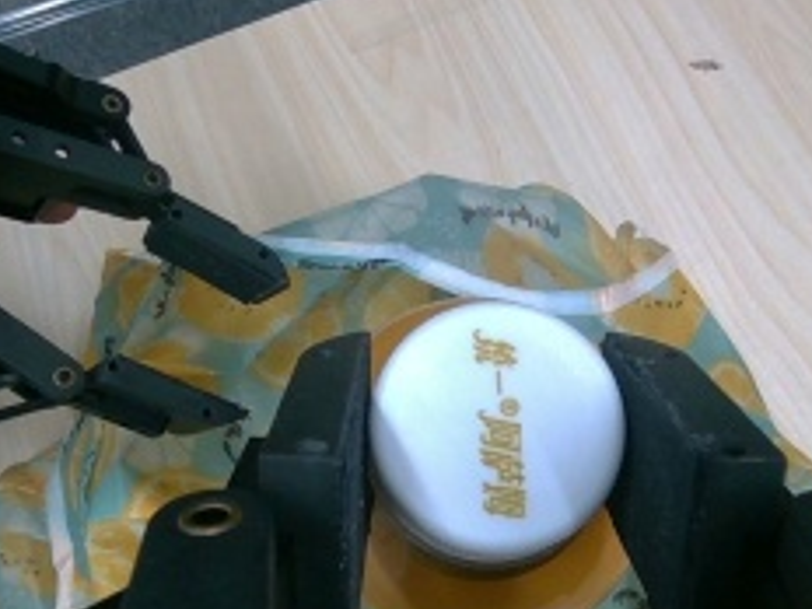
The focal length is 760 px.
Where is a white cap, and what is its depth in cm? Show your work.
Pixel: (498, 411)
Opposite edges: (497, 302), (497, 565)
Apparent span = 565 - 302 = 263 px
Physical span ≈ 3.2 cm
Distance from the camera = focal length · physical span / apparent span = 760 · 3.2 / 263 = 9.2 cm
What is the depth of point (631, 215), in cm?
34.3
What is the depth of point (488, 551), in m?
0.086
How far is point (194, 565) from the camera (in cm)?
6.3
